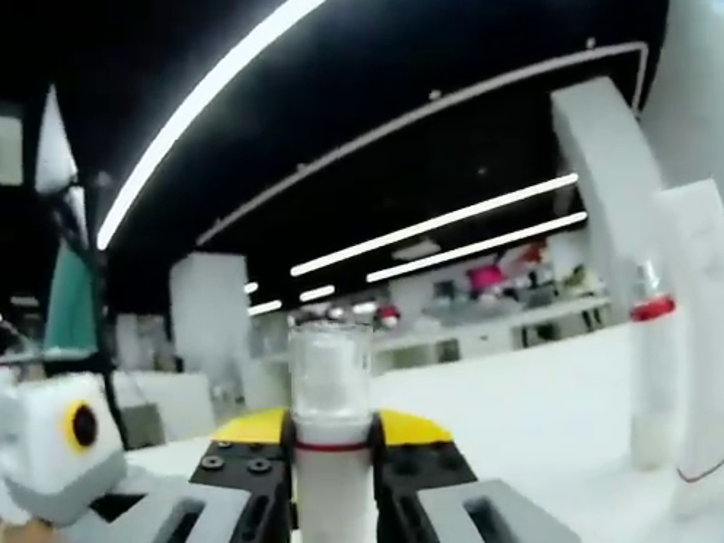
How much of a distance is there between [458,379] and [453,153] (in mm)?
3235

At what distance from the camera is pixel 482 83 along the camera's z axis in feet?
6.991

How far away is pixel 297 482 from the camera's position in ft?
0.312

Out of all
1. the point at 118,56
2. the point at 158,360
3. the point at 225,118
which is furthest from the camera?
the point at 158,360

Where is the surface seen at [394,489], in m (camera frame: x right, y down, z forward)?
(0.009, 0.054, 0.063)

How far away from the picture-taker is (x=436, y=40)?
6.128 ft

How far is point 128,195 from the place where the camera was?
2477 mm

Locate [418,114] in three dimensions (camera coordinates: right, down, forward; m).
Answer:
(0.532, -1.408, 2.498)

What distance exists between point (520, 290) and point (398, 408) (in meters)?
4.131

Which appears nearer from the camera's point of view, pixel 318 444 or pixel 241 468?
pixel 241 468

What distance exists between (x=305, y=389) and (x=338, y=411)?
0.56 inches

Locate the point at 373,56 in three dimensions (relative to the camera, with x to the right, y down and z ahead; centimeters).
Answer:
(13.1, -172.1, 204.0)

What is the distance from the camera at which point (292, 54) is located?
194.6cm

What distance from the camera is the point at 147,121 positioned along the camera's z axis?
2103mm

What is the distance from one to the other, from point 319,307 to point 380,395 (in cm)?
452.9

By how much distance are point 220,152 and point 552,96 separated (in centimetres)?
336.8

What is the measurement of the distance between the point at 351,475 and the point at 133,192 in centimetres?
342.2

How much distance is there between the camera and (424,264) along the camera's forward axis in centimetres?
497.4

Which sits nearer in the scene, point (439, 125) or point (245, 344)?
point (439, 125)

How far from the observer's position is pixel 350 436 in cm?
9.7

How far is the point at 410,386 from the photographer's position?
0.761 metres

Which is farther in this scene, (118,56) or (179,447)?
(118,56)

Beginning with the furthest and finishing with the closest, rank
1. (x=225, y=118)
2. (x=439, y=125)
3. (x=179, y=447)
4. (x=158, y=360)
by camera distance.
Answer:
1. (x=158, y=360)
2. (x=439, y=125)
3. (x=225, y=118)
4. (x=179, y=447)
